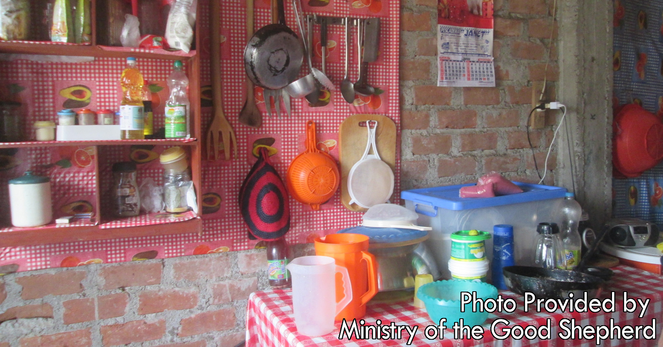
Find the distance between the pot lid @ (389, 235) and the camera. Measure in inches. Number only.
79.7

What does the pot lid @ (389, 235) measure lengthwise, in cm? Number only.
26.6

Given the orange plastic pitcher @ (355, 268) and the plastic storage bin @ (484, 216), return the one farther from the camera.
plastic storage bin

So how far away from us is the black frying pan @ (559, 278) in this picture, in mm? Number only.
2049

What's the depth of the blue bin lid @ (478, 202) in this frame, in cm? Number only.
211.7

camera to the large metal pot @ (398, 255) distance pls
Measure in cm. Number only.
201.6

